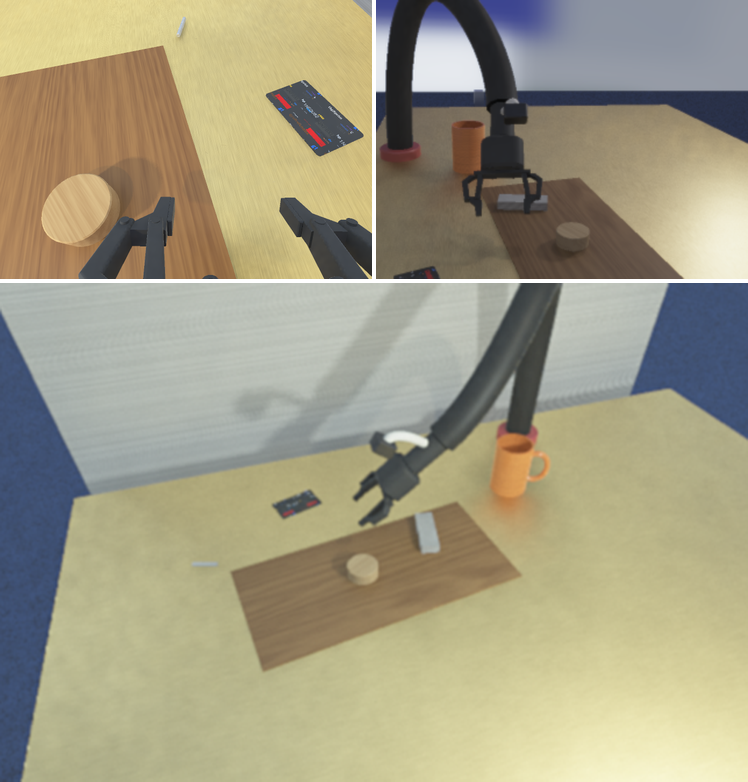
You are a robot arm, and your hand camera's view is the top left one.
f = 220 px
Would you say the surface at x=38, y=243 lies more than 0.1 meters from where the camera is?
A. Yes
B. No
A.
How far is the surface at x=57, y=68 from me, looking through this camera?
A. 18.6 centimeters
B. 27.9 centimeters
B.
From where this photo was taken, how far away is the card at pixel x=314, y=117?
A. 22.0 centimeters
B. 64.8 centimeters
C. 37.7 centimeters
A.
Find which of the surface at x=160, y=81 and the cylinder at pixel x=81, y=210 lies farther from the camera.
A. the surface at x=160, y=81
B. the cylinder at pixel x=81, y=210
A.
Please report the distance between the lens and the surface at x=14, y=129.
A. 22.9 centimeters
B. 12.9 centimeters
A.
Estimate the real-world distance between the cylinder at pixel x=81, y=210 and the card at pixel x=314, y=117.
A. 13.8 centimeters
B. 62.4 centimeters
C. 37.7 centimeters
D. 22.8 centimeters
D.
